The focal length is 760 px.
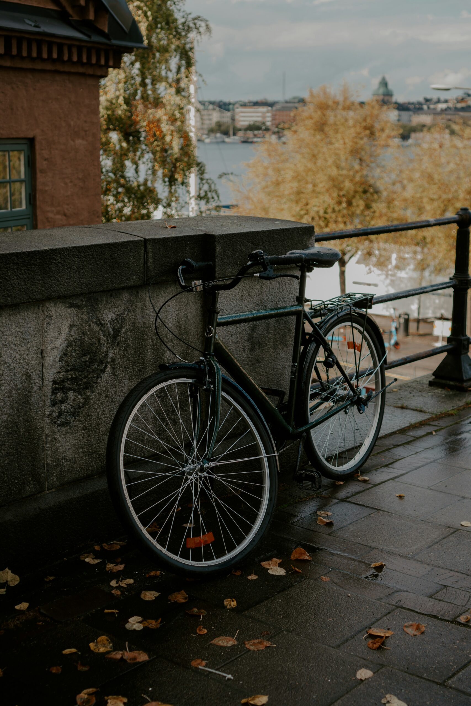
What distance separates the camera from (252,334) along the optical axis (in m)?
4.19

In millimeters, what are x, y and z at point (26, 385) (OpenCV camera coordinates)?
(-870, 137, 3178)

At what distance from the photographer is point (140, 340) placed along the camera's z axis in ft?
11.9

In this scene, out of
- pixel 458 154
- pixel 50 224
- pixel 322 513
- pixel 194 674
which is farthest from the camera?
pixel 458 154

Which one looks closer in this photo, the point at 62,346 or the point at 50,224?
the point at 62,346

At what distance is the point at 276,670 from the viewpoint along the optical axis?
256 centimetres

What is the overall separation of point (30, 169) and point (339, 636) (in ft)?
33.3

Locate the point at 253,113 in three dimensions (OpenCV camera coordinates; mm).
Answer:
(1587, -21186, 67500)

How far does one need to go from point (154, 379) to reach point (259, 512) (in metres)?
0.83

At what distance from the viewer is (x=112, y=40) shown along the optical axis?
11422 mm

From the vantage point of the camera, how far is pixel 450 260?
1533 inches

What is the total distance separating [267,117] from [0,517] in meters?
61.0

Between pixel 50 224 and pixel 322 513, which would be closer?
pixel 322 513

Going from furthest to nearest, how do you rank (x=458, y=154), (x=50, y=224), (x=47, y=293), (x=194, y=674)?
(x=458, y=154), (x=50, y=224), (x=47, y=293), (x=194, y=674)

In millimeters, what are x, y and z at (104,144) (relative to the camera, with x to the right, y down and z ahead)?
(-4881, -7747, 28344)

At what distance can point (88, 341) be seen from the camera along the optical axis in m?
3.40

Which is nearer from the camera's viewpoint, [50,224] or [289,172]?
[50,224]

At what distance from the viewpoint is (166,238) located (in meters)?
3.58

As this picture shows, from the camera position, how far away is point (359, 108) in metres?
43.0

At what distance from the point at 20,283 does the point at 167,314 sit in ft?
2.89

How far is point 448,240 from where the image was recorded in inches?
1501

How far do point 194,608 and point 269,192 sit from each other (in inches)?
1648

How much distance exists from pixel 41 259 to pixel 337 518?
6.42 feet
